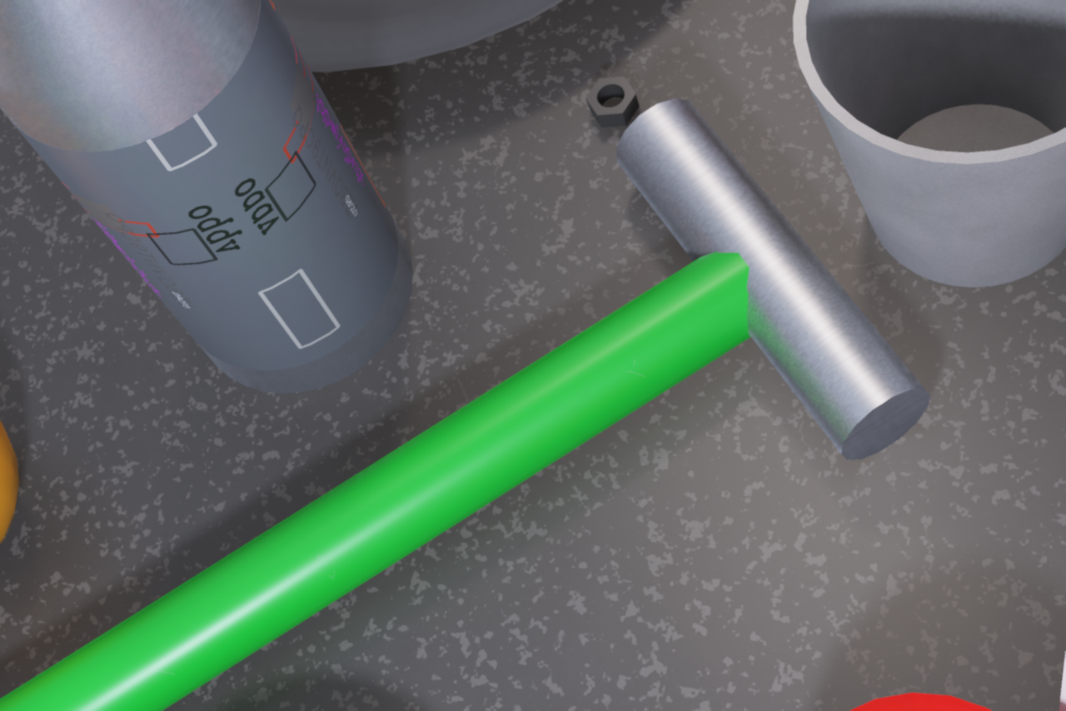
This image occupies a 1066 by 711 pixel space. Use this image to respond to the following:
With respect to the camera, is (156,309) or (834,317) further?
(156,309)

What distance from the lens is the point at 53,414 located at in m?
0.53

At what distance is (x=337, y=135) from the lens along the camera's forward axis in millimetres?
467

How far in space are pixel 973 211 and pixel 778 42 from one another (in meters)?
0.12

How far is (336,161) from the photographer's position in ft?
1.52

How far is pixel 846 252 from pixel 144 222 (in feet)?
0.62

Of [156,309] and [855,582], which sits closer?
[855,582]

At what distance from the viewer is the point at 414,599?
48.0cm

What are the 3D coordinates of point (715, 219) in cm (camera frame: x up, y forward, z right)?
(3.6, 48.2, 4.8)

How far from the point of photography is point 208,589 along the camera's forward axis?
18.35 inches

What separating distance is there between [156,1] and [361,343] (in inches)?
5.75

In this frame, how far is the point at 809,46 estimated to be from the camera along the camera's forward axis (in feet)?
1.44

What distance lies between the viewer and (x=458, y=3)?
548 millimetres

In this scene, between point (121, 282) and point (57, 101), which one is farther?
point (121, 282)

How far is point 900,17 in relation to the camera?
1.559ft

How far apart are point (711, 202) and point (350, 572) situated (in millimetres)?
135

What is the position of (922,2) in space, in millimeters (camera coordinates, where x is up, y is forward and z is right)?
(92, 474, 101)
